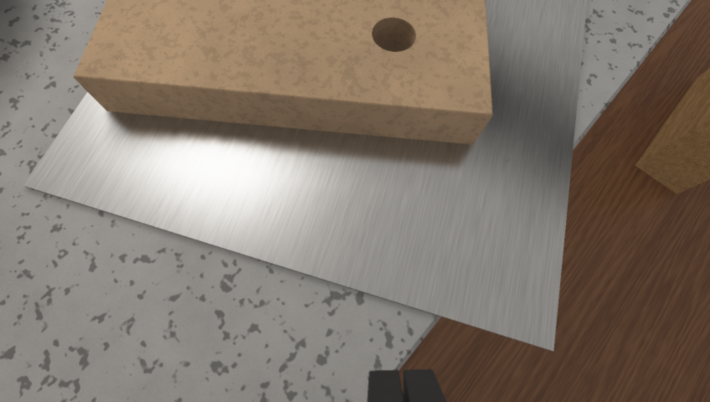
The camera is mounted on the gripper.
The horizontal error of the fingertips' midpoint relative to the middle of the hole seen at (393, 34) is 6.1 inches.
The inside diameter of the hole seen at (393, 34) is 0.9 inches.
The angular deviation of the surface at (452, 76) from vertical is 90°.
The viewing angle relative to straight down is 21°.
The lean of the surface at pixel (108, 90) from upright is 0°.
